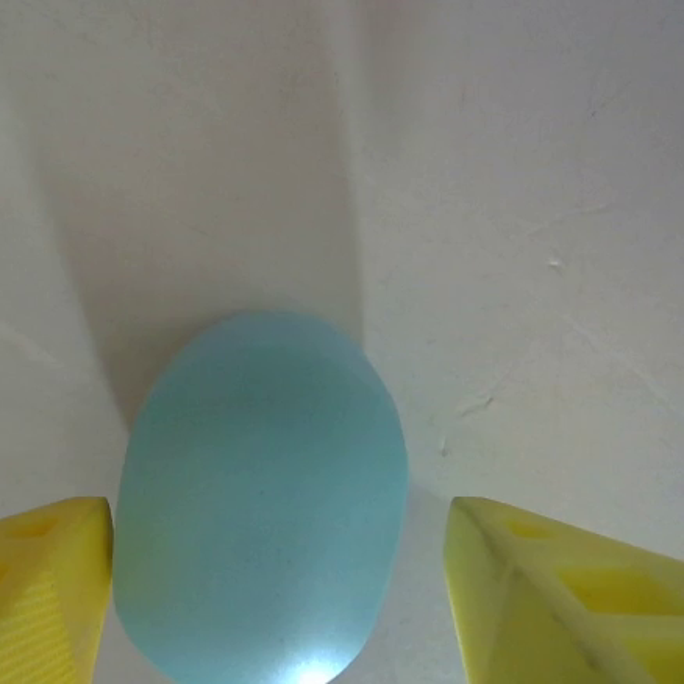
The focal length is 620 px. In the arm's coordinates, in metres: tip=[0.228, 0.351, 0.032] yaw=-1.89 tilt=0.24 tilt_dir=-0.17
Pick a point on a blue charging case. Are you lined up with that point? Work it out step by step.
Blue charging case: at (261, 481)
Going straight down, the gripper lands at: (280, 528)
Offset right in the image ≈ -0.002 m
Offset up in the image ≈ 0.013 m
Image right, in the arm's axes = (cos(yaw), sin(yaw)) = (cos(-1.89), sin(-1.89)) = (-0.314, -0.949)
Image up, in the arm's axes = (-sin(yaw), cos(yaw)) = (0.949, -0.314)
Move = offset right * image right + offset up * image up = -0.002 * (-0.314, -0.949) + 0.013 * (0.949, -0.314) = (0.013, -0.002) m
Goal = tip + move = (0.228, 0.351) + (0.013, -0.002) = (0.241, 0.349) m
Length of the move = sqrt(0.013^2 + (-0.002)^2) = 0.013 m
Lined up (within 0.02 m)? 0.013 < 0.02, so yes
